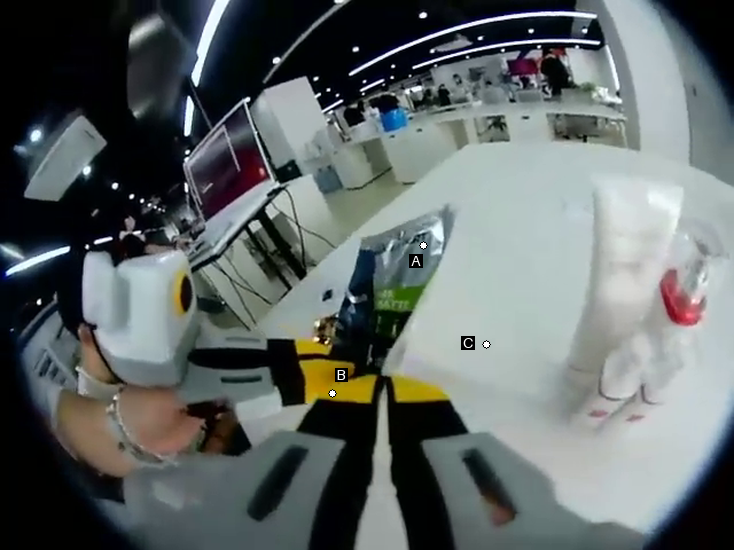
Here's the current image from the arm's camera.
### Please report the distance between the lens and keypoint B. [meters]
0.091

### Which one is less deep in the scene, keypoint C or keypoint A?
keypoint A

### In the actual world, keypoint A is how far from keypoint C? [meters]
0.149

